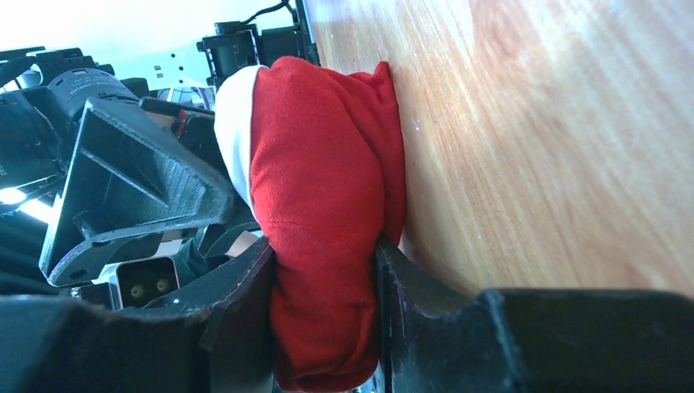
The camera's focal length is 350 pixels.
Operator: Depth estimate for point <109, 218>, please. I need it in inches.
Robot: 6.9
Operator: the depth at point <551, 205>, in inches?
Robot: 2.1
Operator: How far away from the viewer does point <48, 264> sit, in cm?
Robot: 17.6
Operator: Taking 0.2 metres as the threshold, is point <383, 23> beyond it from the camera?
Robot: no
